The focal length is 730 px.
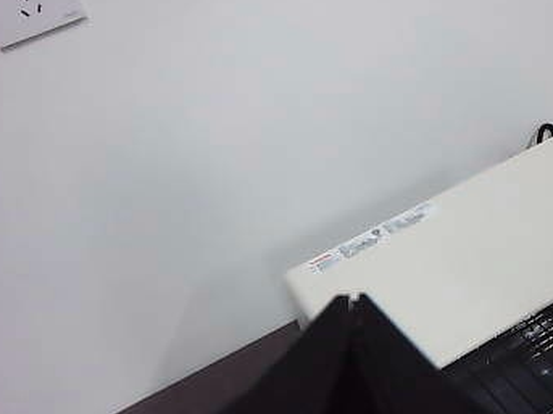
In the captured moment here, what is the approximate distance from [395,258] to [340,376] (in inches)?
23.95

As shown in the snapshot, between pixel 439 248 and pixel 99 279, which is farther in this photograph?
pixel 99 279

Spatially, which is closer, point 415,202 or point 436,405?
point 436,405

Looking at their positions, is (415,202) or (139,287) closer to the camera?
(139,287)

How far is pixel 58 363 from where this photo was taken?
89.4cm

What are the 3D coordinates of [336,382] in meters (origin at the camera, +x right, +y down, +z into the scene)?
(0.008, 0.024, 0.101)

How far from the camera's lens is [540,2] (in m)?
0.905

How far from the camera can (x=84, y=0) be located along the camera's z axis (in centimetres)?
71.4

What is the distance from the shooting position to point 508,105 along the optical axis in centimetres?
96.2

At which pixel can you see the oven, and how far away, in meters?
(516, 252), 0.657 meters

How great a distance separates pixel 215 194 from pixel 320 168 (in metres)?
0.134

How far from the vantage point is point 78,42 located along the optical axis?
2.394 feet

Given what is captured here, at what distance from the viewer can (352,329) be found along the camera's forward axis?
0.371 feet

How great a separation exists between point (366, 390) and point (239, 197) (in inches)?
30.67

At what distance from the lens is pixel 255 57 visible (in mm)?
802

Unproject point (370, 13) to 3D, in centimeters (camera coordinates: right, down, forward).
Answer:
(10.7, -22.3, 82.7)

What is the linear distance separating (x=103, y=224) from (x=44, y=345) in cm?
16.2

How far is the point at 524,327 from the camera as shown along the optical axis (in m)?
0.794
